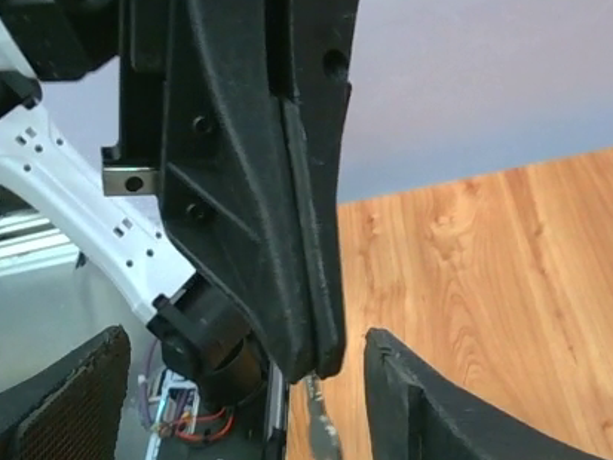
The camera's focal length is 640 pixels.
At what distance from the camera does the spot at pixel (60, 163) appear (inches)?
Close to 19.6 inches.
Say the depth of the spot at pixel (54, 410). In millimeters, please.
Maybe 92 millimeters.
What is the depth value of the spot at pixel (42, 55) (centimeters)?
Roughly 31.2 centimeters.
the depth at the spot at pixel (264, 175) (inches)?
The camera is 6.4 inches from the spot at pixel (264, 175).
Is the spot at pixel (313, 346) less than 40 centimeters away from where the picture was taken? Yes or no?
Yes.
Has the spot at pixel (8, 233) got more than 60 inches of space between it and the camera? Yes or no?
No.
